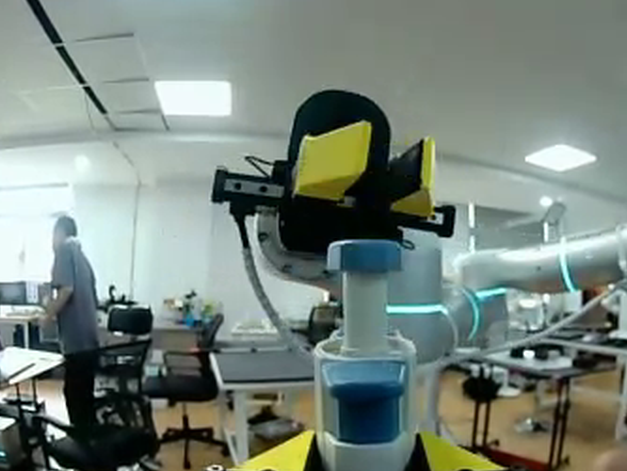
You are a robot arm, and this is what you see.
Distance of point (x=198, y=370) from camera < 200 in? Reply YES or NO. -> YES.
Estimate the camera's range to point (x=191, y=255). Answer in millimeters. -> 5031 mm.
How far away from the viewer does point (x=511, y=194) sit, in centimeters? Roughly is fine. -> 530 cm.
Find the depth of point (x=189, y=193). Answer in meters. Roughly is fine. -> 5.15 m.
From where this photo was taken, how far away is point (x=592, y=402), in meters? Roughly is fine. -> 3.12 m.
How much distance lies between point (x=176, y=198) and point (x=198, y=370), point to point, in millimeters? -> 2983 mm.
